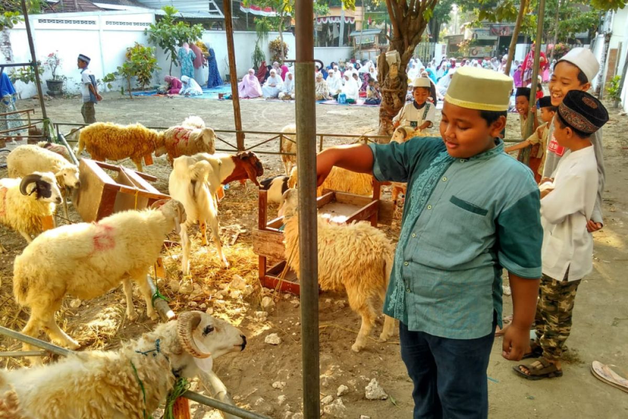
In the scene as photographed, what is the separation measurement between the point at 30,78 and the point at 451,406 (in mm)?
22434

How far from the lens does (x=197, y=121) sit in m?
9.71

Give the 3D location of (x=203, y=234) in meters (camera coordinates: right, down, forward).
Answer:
(-1.56, 0.36, 5.94)

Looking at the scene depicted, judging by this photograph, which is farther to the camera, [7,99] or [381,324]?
[7,99]

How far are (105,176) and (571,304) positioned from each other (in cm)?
535

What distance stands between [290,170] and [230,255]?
3.40 meters

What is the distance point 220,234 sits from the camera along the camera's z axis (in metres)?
6.46

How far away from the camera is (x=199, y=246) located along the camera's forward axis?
6062mm

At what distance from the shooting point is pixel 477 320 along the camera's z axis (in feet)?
5.52

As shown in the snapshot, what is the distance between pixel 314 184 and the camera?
1.49 meters

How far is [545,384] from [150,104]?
19.0 meters

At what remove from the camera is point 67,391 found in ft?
7.13

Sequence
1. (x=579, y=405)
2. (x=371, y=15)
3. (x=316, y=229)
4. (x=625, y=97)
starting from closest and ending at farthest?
(x=316, y=229), (x=579, y=405), (x=625, y=97), (x=371, y=15)

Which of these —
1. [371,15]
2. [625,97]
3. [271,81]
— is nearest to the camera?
[625,97]

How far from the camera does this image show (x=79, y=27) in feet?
72.0

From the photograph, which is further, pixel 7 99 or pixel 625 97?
pixel 625 97

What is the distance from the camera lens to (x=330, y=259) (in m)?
4.04

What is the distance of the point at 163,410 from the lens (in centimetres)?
326

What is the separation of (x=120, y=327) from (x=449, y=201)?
3832mm

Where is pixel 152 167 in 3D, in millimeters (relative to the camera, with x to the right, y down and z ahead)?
(-3884, -1014, 10148)

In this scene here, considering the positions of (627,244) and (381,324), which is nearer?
(381,324)

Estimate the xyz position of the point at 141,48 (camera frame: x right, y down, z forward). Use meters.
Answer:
(-9.30, -8.62, 22.67)

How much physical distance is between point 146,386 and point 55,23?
2443 cm
